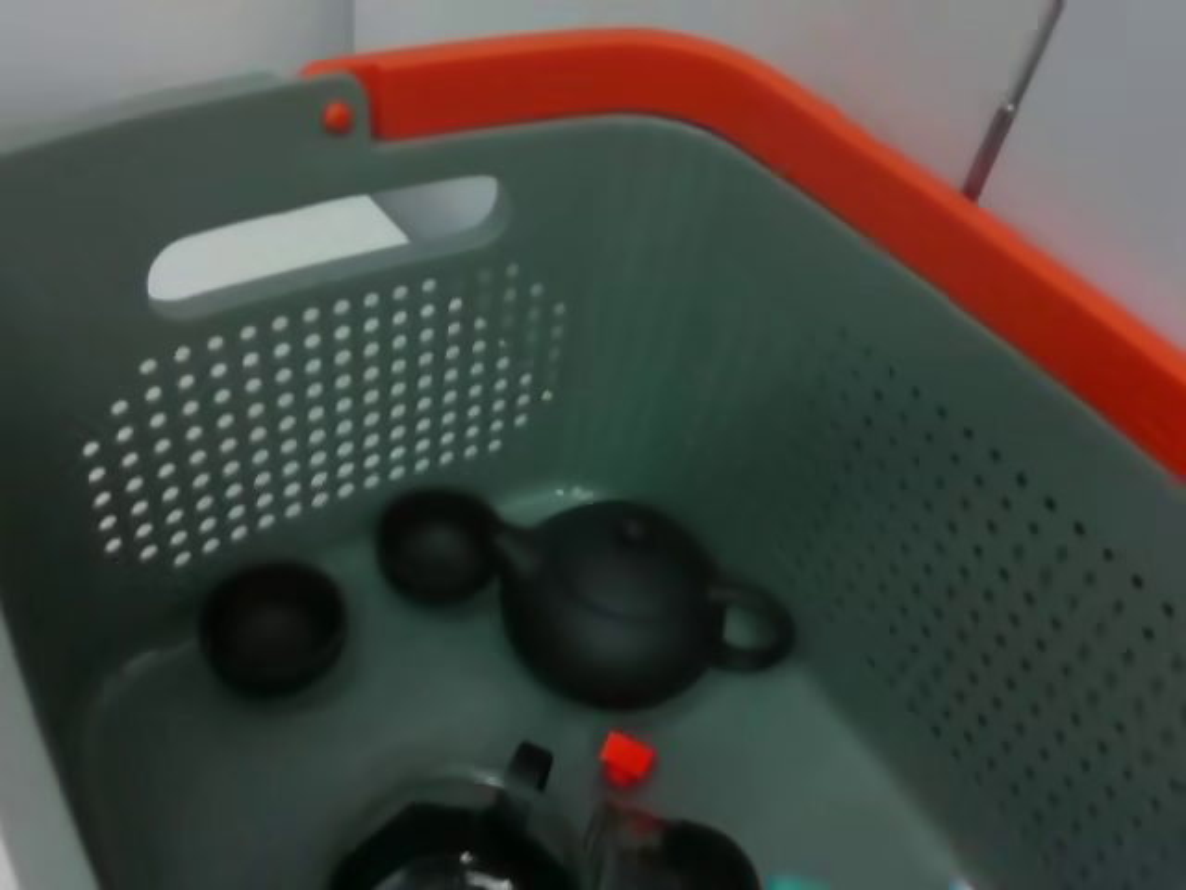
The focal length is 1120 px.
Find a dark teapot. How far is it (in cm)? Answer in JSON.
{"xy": [616, 597], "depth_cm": 38.9}
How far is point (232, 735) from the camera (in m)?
0.376
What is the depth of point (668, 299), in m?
0.401
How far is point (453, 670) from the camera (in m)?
0.407
